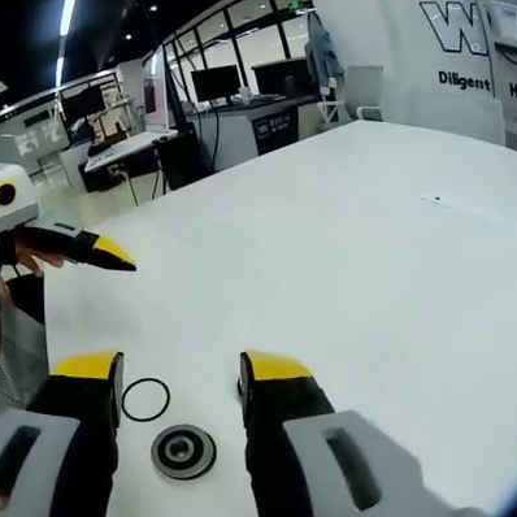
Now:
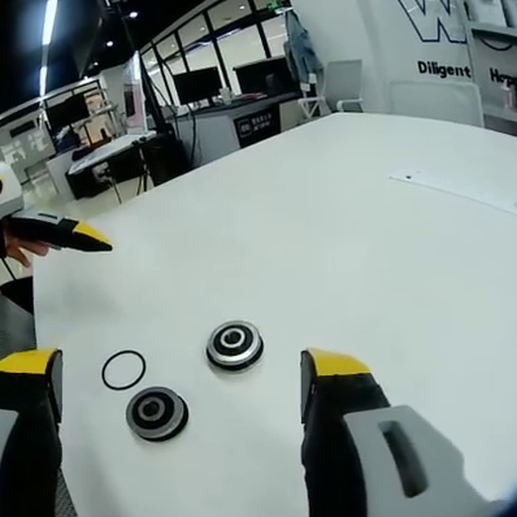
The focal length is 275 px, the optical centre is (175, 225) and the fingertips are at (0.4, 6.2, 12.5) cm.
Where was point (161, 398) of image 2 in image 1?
[190, 437]
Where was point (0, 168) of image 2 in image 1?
[13, 172]
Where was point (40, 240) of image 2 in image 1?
[56, 253]
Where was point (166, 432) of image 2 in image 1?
[194, 472]
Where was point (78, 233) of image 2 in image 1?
[99, 249]
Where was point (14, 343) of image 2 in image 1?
[25, 358]
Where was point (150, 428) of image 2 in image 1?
[177, 468]
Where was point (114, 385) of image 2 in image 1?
[136, 416]
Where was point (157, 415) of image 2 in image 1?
[186, 455]
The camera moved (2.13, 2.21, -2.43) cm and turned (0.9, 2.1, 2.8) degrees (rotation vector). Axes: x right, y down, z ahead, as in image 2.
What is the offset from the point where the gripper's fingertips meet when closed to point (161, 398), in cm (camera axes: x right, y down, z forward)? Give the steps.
Same point in image 1: (190, 437)
Lens distortion: too large to triangulate
Estimated depth ≈ 16.3 cm
Right of the camera ≈ -0.9 cm
Down from the camera ≈ 12.0 cm
Offset = (right, down, depth) - fingertips = (-0.9, 12.0, 16.3) - (0.4, 6.2, 12.5) = (-1.3, 5.8, 3.8) cm
Would the fingertips close on that exact spot? no
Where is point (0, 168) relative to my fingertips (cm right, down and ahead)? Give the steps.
Same point in image 1: (13, 172)
Lens distortion: too large to triangulate
Estimated depth ≈ 24.9 cm
Right of the camera ≈ -18.8 cm
Down from the camera ≈ -6.1 cm
Offset = (right, down, depth) - fingertips = (-18.8, -6.1, 24.9) - (0.4, 6.2, 12.5) = (-19.2, -12.3, 12.4) cm
Would the fingertips close on that exact spot? no
